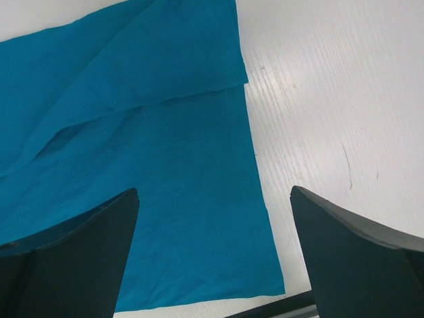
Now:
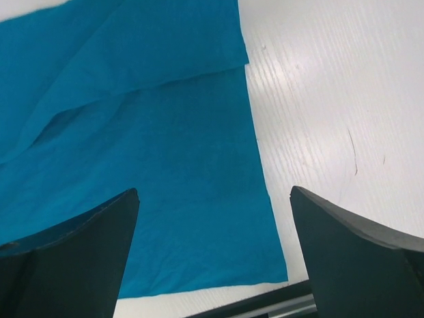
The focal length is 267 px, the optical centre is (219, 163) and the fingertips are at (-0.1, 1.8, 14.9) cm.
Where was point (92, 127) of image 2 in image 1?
[94, 142]
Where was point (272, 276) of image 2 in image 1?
[269, 289]
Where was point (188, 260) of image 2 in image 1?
[186, 272]
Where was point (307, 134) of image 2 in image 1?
[303, 149]
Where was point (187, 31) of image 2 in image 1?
[189, 50]
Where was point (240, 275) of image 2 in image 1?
[237, 287]
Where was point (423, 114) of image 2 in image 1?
[415, 132]
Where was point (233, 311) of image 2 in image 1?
out of view
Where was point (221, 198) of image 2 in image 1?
[220, 211]
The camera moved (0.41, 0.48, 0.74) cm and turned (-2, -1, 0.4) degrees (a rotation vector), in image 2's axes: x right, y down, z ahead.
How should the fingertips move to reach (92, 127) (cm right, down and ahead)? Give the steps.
In image 1: (94, 142)
Lens distortion: small
Corrected for the turn = (94, 142) rotated by (2, 1, -0.4) degrees = (99, 134)
Parallax in x = 99 - 92 = 7 px, too small to triangulate
Estimated depth ≈ 26.1 cm
Right of the camera ≈ -12.6 cm
Down from the camera ≈ -3.5 cm
Offset = (right, down, depth) - fingertips = (-12.6, -3.5, 26.1) - (-0.1, 1.8, 14.9) = (-12.5, -5.3, 11.2) cm
Between the fingers? no
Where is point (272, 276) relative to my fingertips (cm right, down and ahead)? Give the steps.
In image 1: (269, 289)
Lens distortion: small
Corrected for the turn = (269, 289) rotated by (2, 1, -0.4) degrees = (274, 278)
Parallax in x = 274 - 272 = 2 px, too small to triangulate
Estimated depth ≈ 31.0 cm
Right of the camera ≈ 6.2 cm
Down from the camera ≈ 13.3 cm
Offset = (right, down, depth) - fingertips = (6.2, 13.3, 31.0) - (-0.1, 1.8, 14.9) = (6.3, 11.5, 16.1) cm
Between the fingers? no
